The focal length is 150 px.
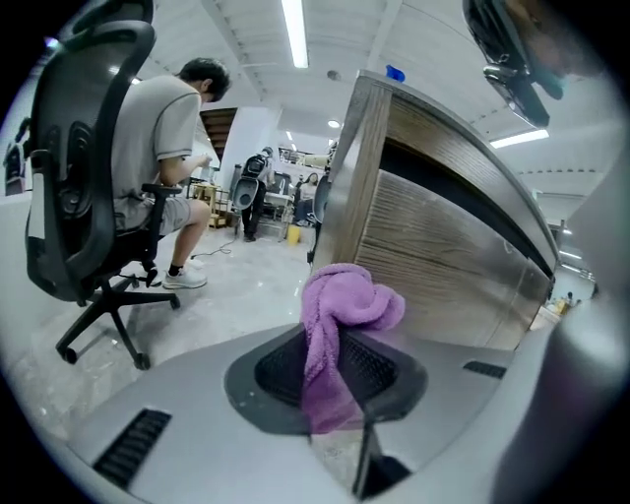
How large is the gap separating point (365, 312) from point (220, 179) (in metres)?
2.755

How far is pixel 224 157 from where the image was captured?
2599 millimetres

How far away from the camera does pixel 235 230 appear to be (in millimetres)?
2322

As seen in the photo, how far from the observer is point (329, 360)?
0.097 metres

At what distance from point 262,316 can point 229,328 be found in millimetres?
199

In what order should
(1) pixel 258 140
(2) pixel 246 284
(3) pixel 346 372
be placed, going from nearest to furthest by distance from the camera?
1. (3) pixel 346 372
2. (2) pixel 246 284
3. (1) pixel 258 140

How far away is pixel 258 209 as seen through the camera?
2.158 meters

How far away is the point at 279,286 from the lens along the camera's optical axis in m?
1.156

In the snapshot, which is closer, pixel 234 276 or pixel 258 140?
pixel 234 276

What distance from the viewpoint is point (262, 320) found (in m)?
0.771

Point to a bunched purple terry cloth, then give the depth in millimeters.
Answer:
[344,311], 95 millimeters

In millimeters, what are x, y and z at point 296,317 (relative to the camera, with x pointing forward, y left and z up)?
(875, 128, -420)

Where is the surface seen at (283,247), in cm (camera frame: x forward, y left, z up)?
(224.1, 52.4, 4.0)

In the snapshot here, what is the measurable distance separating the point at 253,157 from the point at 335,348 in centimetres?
246.6

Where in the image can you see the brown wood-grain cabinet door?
(443,257)

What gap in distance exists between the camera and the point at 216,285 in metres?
0.926

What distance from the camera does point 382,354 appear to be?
62 mm

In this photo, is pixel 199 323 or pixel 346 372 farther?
pixel 199 323

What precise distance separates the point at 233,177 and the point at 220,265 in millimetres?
2392
